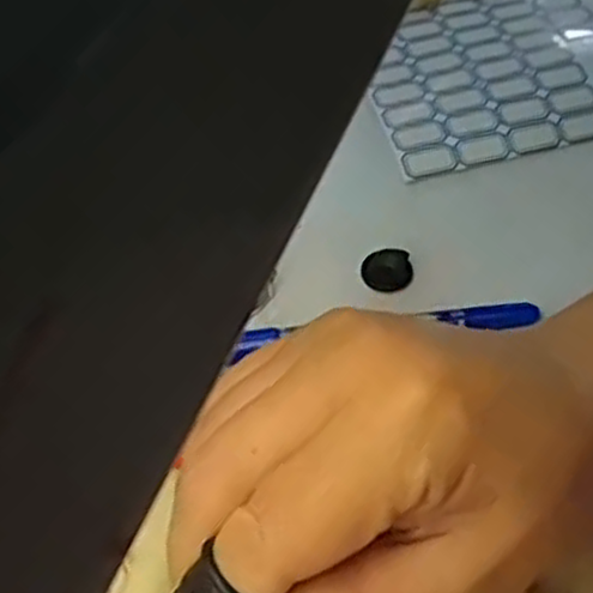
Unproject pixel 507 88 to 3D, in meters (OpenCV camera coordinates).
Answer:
(0.092, -0.091, 0.367)

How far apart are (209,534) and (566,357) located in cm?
9.5

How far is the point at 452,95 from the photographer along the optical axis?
369 millimetres

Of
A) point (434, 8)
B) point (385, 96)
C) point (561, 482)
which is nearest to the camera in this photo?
point (561, 482)

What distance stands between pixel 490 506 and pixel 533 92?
23.6cm

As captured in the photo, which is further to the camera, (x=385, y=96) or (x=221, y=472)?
(x=385, y=96)

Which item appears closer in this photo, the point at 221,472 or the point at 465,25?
the point at 221,472

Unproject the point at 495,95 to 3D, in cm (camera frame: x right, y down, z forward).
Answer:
(8.6, -8.7, 36.6)

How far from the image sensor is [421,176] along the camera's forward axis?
0.353m

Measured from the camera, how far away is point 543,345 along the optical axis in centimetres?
21.0

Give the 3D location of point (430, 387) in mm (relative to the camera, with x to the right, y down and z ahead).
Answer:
(27, 18, 173)

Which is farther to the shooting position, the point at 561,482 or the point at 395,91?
the point at 395,91

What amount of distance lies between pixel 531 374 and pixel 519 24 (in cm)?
25.0

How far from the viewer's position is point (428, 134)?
35.9 centimetres

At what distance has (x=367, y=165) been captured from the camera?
0.355 m

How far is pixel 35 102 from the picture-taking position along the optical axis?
0.482 meters

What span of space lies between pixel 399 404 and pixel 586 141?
0.231 meters

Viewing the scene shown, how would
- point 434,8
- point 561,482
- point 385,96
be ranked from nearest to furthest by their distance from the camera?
point 561,482, point 385,96, point 434,8

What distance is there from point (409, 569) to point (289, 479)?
0.033 meters

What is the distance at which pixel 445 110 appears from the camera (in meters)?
0.365

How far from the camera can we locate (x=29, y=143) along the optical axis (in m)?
0.488

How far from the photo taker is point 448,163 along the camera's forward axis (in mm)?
353
